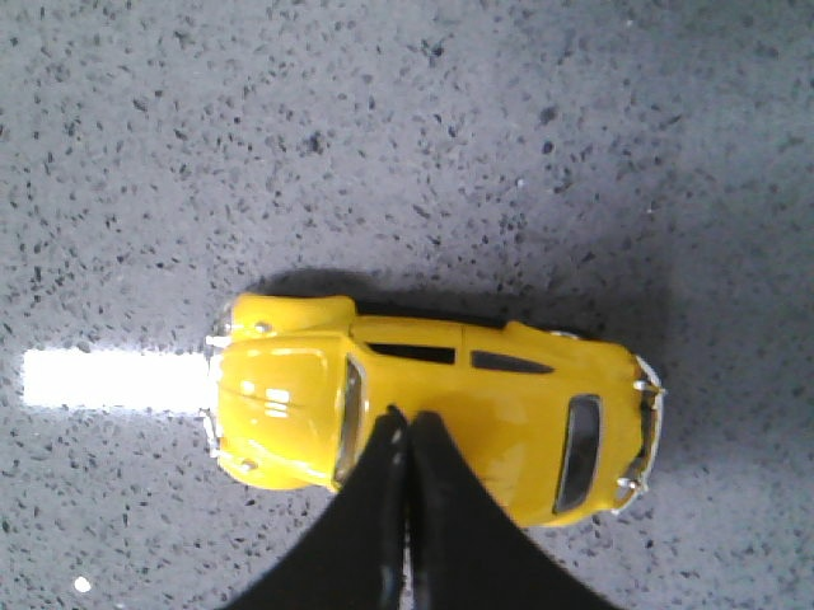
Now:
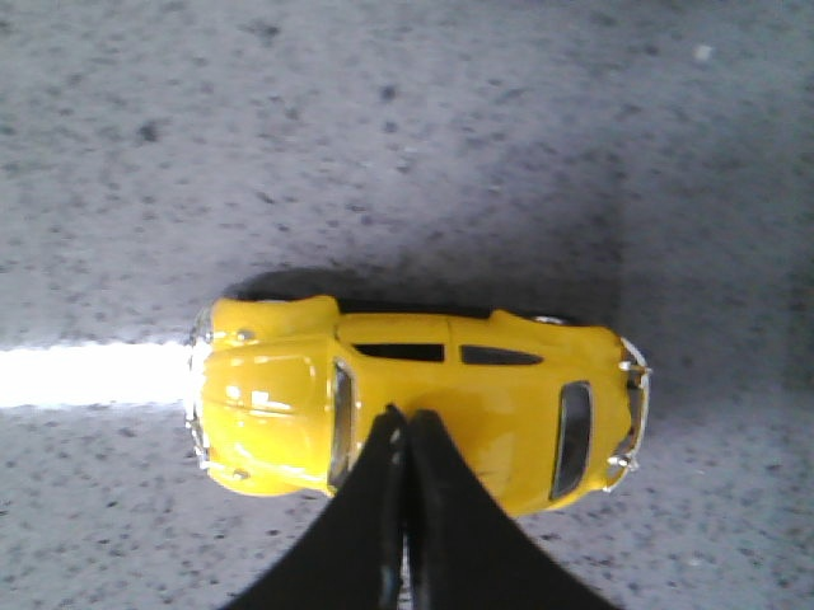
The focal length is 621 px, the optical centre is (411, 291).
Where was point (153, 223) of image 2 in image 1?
[315, 229]
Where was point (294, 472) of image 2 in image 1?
moved
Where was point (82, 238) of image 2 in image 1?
[247, 240]
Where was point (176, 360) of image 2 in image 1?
hidden
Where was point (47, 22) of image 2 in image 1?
[234, 35]
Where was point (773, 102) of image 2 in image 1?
out of view
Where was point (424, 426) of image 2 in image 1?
on the gripper
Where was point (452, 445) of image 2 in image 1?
on the gripper
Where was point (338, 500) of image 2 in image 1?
on the gripper
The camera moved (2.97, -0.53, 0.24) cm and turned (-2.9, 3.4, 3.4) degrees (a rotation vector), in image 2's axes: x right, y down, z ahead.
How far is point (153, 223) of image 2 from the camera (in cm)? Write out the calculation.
In image 1: (315, 229)
Lens distortion: small
Without the rotation = (315, 229) rotated by (2.9, -3.4, -3.4) degrees = (272, 203)
Disparity in x = 272 − 153 = 119 px
Pixels from centre = 272 − 411 = -139 px
Depth = (focal length × move right − pixels from centre × move ahead) / disparity = (621 × 2.97 − (-139) × 0.24) / 119 = (1844.37 − (-33.36)) / 119 = 1877.73 / 119 = 15.8 cm
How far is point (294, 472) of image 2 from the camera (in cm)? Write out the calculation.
In image 1: it moved, so can't triangulate
Estimated depth ≈ 13.2 cm
